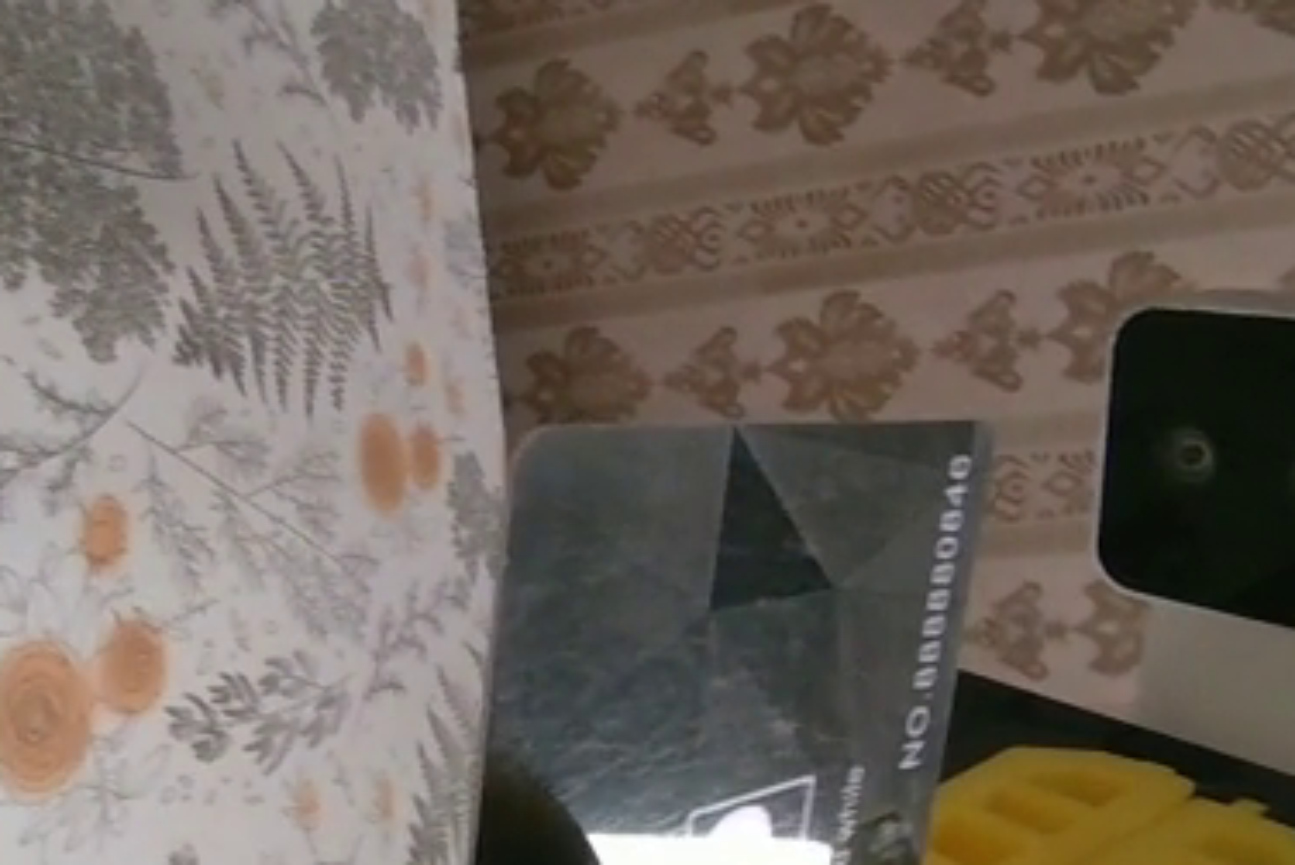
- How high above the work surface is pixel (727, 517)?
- approximately 8.7 inches
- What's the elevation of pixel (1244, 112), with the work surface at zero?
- approximately 13.5 inches
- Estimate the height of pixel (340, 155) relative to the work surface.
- approximately 0.0 inches
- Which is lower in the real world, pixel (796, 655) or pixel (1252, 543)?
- pixel (796, 655)
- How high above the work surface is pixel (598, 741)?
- approximately 8.3 inches
